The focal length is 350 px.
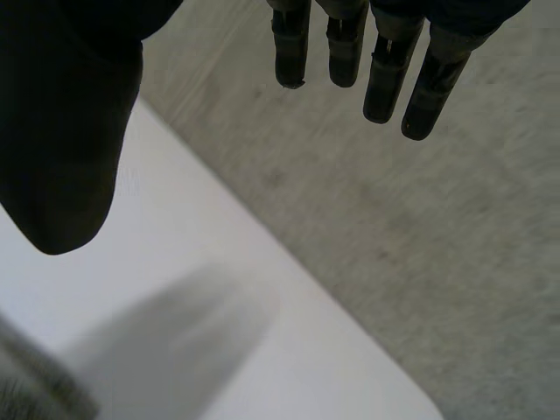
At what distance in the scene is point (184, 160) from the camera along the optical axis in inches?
21.91

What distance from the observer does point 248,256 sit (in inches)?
18.85

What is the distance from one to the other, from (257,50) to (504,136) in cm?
37.0

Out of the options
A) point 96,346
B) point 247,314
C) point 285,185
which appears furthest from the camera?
point 285,185

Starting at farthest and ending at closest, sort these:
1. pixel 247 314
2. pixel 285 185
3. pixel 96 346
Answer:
pixel 285 185 > pixel 247 314 > pixel 96 346

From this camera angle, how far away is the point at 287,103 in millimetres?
531

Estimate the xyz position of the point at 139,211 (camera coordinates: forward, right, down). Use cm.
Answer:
(40.2, -16.1, 0.5)

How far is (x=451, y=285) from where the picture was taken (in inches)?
19.27

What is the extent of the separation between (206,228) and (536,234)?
0.435m

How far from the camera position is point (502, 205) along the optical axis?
1.489 ft

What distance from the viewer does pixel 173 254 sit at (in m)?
0.390

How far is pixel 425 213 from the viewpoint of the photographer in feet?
1.598

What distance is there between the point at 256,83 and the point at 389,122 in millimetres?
213

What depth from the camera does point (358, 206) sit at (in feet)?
1.698

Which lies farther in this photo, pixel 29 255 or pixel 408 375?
pixel 408 375

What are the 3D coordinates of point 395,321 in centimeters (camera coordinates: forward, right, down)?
(52.3, 18.0, 17.4)

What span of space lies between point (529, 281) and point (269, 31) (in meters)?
0.514

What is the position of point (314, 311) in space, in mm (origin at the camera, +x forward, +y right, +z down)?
(485, 53, 146)

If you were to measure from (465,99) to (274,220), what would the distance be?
322 mm

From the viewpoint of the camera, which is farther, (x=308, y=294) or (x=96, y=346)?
(x=308, y=294)

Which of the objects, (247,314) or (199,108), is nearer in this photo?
(247,314)

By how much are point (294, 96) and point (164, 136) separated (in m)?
0.224

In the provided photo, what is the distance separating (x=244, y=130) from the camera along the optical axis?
561 mm
